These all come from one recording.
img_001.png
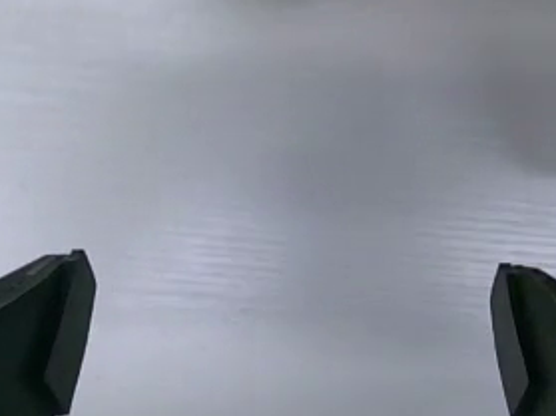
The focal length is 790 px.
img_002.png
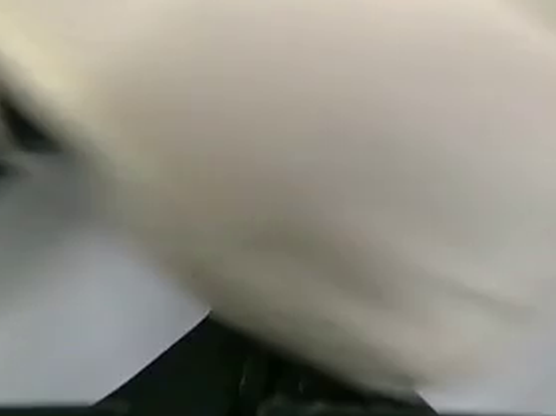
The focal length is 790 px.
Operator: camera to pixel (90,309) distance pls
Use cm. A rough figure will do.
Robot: 29
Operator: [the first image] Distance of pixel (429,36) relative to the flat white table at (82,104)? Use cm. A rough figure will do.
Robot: 11
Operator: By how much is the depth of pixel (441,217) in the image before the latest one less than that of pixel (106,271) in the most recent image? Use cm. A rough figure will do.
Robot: 4
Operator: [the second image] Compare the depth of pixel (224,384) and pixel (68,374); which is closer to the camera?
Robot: pixel (224,384)
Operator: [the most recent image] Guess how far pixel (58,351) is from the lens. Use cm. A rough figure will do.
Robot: 28
